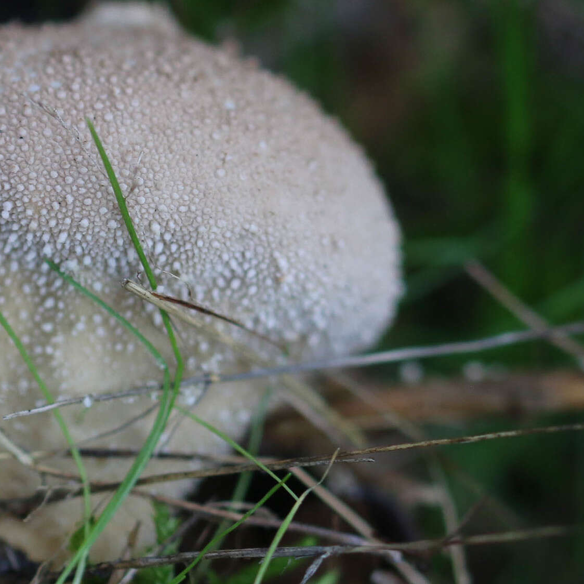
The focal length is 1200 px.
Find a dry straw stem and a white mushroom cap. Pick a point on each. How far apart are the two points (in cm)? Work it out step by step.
Dry straw stem: pixel (331, 550), depth ≈ 7.6 cm
White mushroom cap: pixel (51, 198), depth ≈ 7.5 cm
Offset in the image plane ≈ 2.8 cm
Depth offset = 7.6 - 7.5 = 0.1 cm
Total distance = sqrt(offset in the image plane^2 + depth offset^2) = sqrt(2.8^2 + 0.1^2) = 2.8 cm
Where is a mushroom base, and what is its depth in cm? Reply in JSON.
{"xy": [49, 437], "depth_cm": 8.3}
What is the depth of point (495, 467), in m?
0.11
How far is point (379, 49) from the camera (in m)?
0.12
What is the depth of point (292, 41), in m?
0.12
